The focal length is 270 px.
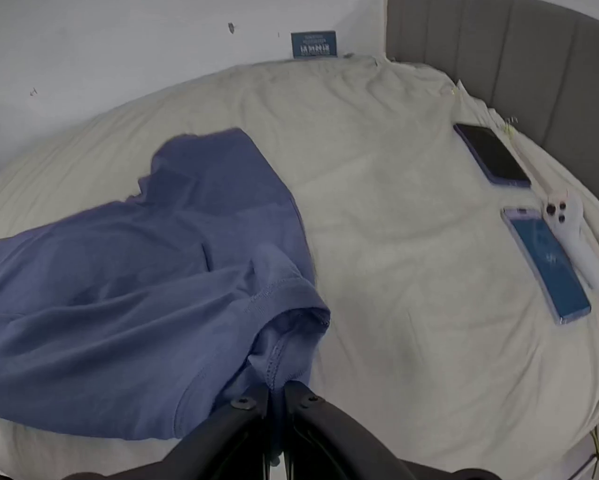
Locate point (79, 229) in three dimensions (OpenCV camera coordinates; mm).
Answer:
(-300, -23, 284)

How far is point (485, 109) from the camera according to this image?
1.345 feet

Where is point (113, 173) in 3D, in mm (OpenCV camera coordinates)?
(-323, -127, 389)

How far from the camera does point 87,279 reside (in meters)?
0.230

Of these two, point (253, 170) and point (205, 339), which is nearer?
point (205, 339)

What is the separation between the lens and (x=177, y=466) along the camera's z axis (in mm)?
44

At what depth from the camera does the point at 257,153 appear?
1.152 feet

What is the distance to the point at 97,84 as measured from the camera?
0.812 meters

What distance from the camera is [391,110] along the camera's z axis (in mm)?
442

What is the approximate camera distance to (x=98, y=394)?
0.153 m

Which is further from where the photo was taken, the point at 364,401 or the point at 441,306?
the point at 441,306

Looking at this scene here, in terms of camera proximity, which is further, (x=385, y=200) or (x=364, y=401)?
(x=385, y=200)

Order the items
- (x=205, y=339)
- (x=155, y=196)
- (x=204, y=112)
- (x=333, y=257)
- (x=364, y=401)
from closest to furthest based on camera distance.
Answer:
(x=364, y=401) < (x=205, y=339) < (x=333, y=257) < (x=155, y=196) < (x=204, y=112)

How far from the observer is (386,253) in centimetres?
24.2

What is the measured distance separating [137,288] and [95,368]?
0.086 meters

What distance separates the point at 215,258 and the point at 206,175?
0.140 meters

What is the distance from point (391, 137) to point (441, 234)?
7.49 inches

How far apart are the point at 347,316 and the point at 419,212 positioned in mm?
147

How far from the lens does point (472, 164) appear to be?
1.079 ft

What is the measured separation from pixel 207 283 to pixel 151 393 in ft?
0.339

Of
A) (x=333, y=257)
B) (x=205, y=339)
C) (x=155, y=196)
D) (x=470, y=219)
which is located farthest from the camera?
(x=155, y=196)

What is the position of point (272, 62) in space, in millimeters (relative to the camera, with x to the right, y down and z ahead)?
(-92, -685, 890)

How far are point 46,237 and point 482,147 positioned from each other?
691 millimetres
